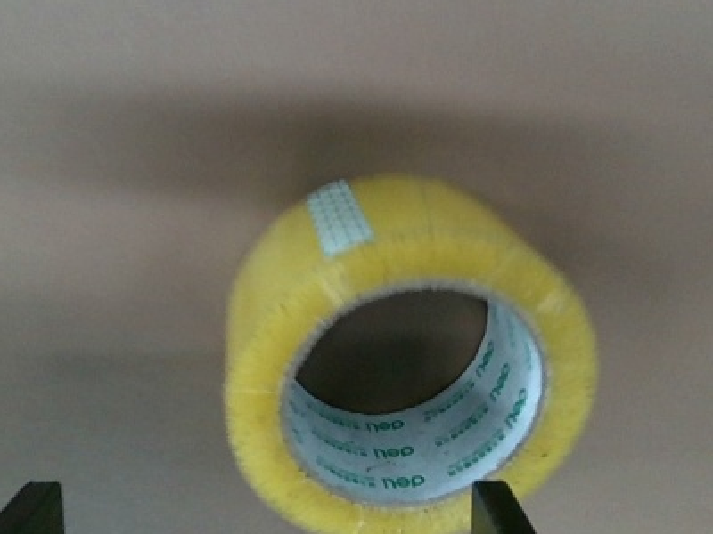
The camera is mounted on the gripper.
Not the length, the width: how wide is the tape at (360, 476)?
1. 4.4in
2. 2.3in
1. 4.4in
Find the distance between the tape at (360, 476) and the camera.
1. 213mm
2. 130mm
1. 213mm
